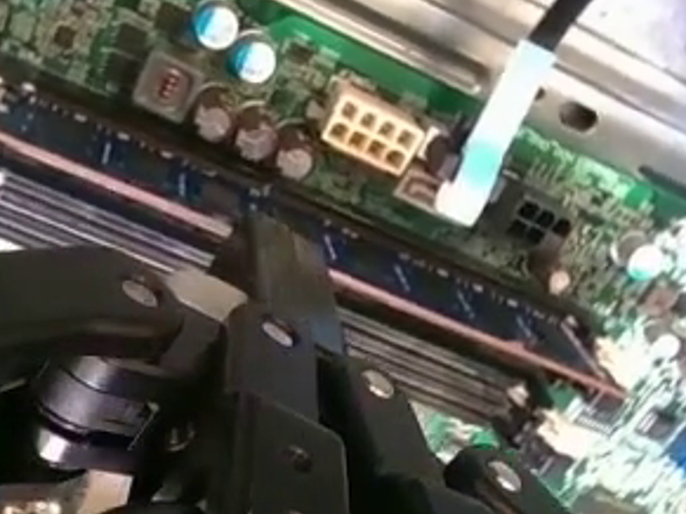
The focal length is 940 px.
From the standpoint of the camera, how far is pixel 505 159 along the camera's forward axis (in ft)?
0.673

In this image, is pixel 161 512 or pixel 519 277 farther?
pixel 519 277

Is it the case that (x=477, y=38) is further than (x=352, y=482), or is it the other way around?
(x=477, y=38)

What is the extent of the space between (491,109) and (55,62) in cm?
8.6

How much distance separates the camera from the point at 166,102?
0.182 metres

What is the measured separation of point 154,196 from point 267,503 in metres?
0.095

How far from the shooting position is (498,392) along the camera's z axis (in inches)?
8.84

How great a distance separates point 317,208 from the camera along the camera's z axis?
0.194 m

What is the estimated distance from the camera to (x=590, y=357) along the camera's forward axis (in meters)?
0.205

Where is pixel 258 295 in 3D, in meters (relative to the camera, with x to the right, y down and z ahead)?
(-0.012, 0.006, 0.133)

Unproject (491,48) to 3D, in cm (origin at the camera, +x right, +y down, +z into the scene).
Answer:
(3.1, -4.4, 20.5)

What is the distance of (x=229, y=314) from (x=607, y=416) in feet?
0.482

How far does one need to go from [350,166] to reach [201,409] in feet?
0.334

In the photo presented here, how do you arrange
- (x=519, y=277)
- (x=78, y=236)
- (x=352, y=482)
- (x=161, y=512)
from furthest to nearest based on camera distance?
(x=519, y=277) > (x=78, y=236) > (x=352, y=482) > (x=161, y=512)

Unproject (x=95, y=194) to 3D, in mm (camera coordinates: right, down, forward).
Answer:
(-51, -13, 189)

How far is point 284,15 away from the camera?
0.609ft

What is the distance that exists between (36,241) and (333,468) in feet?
0.395

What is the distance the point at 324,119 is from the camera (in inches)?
7.30

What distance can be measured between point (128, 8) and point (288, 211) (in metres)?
0.050

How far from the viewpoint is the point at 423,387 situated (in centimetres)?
22.1

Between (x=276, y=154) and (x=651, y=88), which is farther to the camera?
(x=651, y=88)

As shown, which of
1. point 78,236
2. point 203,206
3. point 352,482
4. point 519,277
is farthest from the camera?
point 519,277

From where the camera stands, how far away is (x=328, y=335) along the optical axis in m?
0.132
